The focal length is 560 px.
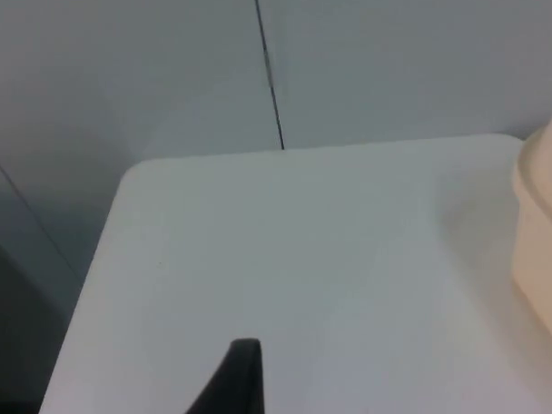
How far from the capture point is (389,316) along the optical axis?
528mm

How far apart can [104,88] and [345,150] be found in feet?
0.99

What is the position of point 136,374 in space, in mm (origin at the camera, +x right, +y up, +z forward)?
(-131, -158, 523)

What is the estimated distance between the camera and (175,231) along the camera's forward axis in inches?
25.55

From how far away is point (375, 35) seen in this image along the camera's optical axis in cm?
60.2

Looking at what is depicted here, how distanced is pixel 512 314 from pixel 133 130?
49.0 cm

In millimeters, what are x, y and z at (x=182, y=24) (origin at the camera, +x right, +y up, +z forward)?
(-100, 194, 604)

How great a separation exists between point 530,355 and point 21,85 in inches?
24.47

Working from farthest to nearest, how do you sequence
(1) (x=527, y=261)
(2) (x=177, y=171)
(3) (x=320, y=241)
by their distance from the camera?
1. (2) (x=177, y=171)
2. (3) (x=320, y=241)
3. (1) (x=527, y=261)

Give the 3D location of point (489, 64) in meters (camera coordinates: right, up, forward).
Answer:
(0.234, 0.157, 0.620)

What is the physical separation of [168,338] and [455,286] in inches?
11.21

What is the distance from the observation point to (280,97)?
66.7 cm

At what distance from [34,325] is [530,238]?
0.94 meters

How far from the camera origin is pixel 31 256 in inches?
36.28

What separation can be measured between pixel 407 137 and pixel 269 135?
173 mm

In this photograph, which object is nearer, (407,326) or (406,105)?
(407,326)

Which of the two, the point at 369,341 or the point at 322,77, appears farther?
the point at 322,77

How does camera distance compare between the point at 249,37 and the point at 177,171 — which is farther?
the point at 177,171

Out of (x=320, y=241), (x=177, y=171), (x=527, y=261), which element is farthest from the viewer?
(x=177, y=171)

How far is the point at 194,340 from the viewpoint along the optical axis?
0.54m

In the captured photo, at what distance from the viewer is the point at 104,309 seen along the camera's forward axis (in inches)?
22.99

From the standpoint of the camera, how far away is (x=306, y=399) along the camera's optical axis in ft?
1.58

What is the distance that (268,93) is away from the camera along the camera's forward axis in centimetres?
66.4
